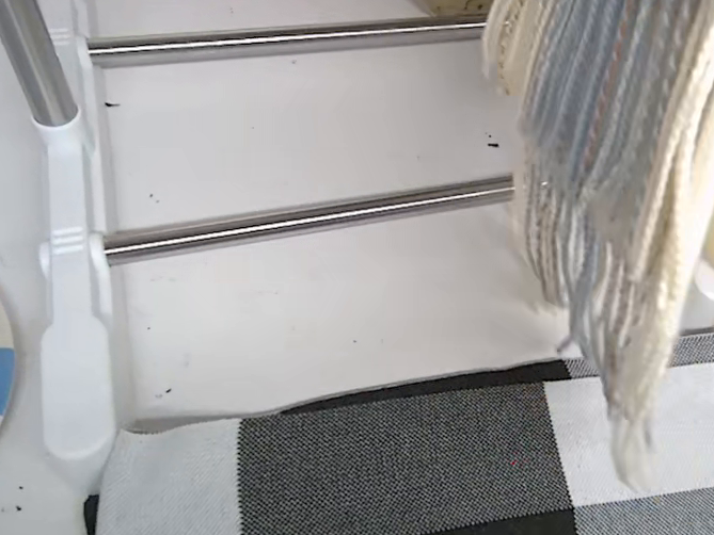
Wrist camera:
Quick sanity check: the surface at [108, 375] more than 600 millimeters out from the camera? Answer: no
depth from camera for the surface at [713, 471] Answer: 388 millimeters
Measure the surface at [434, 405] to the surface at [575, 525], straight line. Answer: 101 millimeters
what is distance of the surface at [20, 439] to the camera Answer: 409 millimeters
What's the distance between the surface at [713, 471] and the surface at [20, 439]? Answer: 378 millimeters
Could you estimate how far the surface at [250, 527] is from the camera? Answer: 374 millimeters
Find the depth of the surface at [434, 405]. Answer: 412 millimeters
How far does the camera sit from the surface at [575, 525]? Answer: 372 millimeters
